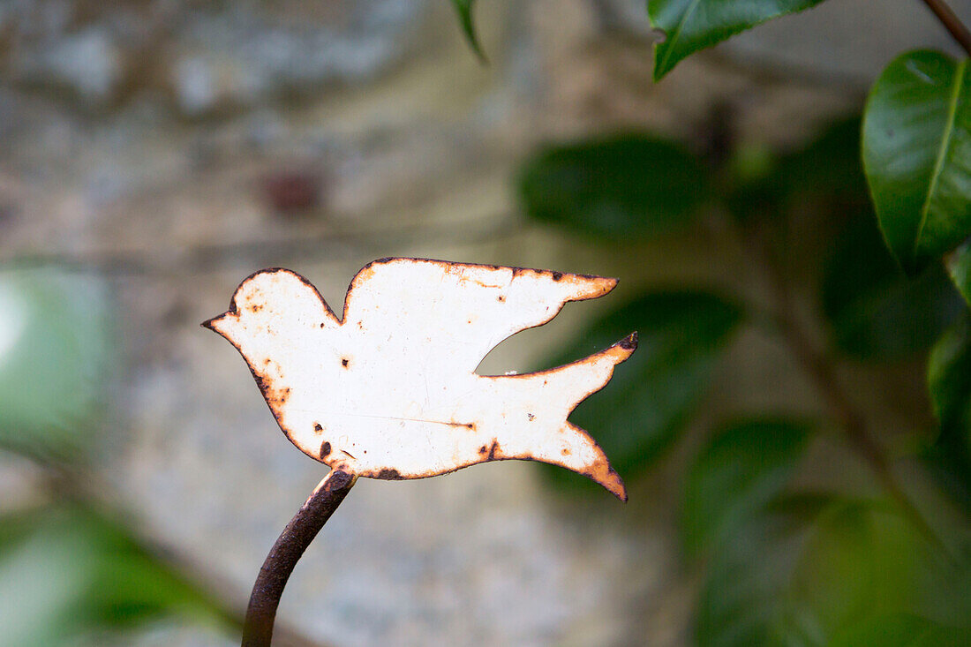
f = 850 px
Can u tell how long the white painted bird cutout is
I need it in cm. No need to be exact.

~12 cm

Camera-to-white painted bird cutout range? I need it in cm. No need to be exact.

~25 cm

